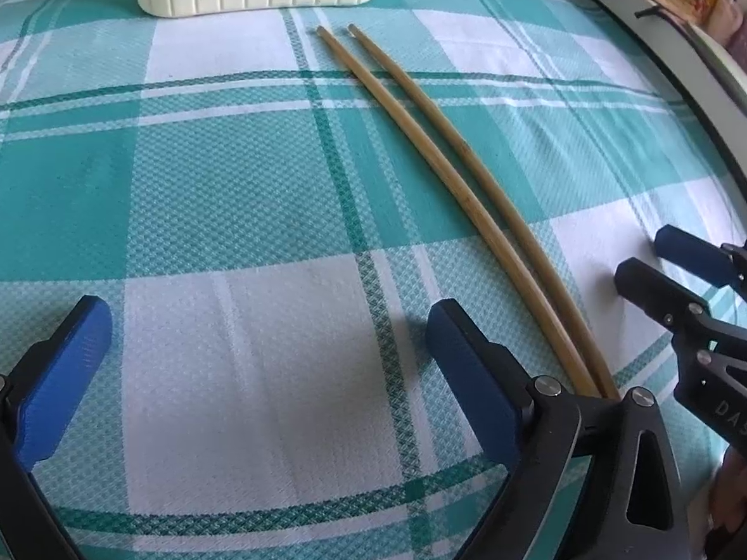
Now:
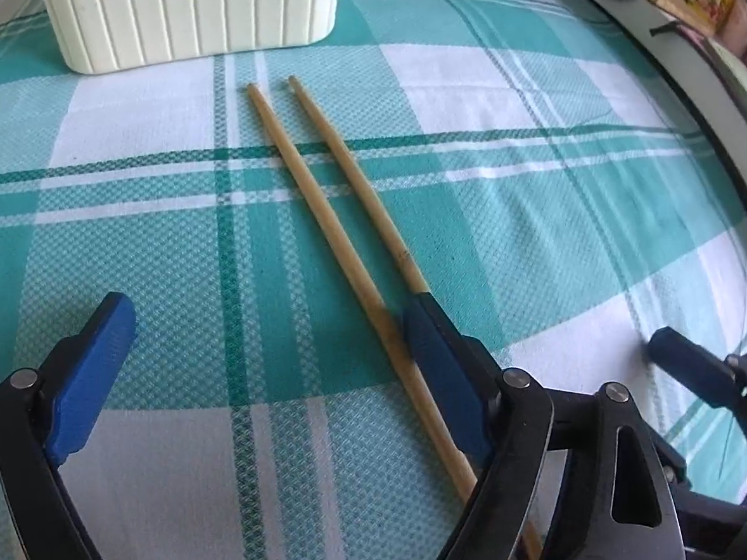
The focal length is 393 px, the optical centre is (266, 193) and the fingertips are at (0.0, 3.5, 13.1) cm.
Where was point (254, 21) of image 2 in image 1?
out of view
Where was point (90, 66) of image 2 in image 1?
[170, 9]
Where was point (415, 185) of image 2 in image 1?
[459, 105]
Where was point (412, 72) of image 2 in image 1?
[443, 31]
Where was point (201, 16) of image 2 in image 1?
out of view
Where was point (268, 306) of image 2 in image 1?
[368, 179]
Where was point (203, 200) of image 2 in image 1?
[300, 104]
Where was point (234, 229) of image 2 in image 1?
[329, 124]
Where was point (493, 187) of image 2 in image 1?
[517, 112]
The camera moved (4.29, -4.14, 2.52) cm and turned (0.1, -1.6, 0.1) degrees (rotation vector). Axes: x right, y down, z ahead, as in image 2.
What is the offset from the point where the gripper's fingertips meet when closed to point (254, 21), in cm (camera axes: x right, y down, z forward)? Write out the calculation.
Same point in image 1: out of view, so can't triangulate
Depth by eye ≈ 18.6 cm
Right of the camera ≈ -0.6 cm
Down from the camera ≈ -8.8 cm
From the fingertips = (right, down, depth) - fingertips = (-0.6, -8.8, 18.6) - (0.0, 3.5, 13.1) = (-0.6, -12.3, 5.5) cm
Would closing now pinch that exact spot? no
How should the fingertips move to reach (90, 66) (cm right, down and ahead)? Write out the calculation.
Same point in image 1: (170, 9)
Lens distortion: too large to triangulate
Depth by eye ≈ 18.6 cm
Right of the camera ≈ -9.4 cm
Down from the camera ≈ -6.7 cm
From the fingertips = (right, down, depth) - fingertips = (-9.4, -6.7, 18.6) - (0.0, 3.5, 13.1) = (-9.4, -10.2, 5.5) cm
Would closing now pinch that exact spot? no
